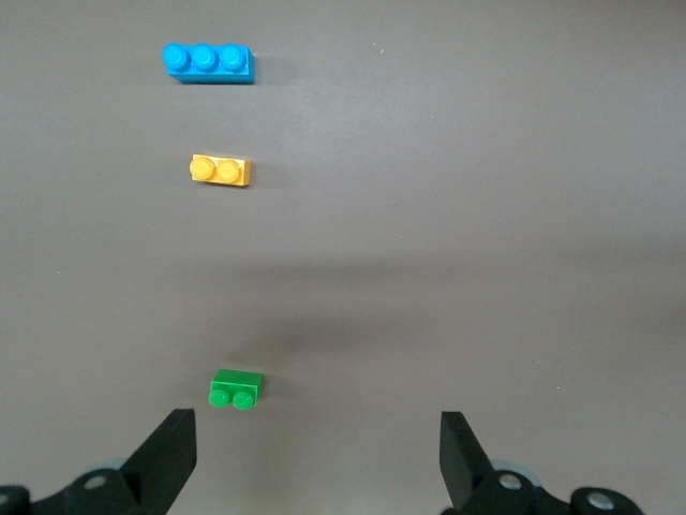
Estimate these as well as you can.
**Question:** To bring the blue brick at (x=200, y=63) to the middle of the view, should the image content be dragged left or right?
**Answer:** Right

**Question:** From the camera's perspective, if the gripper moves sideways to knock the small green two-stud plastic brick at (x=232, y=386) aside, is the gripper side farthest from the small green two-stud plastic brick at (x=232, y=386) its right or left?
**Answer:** Right

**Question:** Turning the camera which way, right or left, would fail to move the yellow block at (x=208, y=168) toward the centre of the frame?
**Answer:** Right

